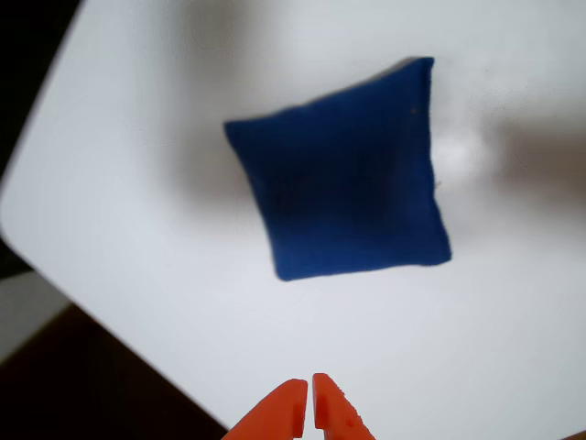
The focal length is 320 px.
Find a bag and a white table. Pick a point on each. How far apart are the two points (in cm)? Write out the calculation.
Bag: pixel (344, 179), depth ≈ 20.2 cm
White table: pixel (513, 347), depth ≈ 22.7 cm
Offset across the image ≈ 17.1 cm
Depth offset = 22.7 - 20.2 = 2.5 cm
Total distance = √(offset across the image² + depth offset²) = √(17.1² + 2.5²) = 17.3 cm
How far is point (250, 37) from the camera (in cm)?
18.0
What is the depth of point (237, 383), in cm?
29.2
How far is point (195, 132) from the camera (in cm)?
20.6
